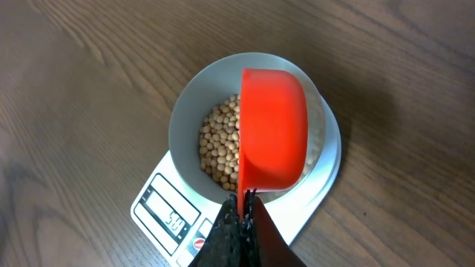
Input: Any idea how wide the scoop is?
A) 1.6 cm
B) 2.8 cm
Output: B
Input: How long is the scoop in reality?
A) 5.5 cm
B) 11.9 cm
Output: A
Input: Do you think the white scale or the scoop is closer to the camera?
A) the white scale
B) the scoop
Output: B
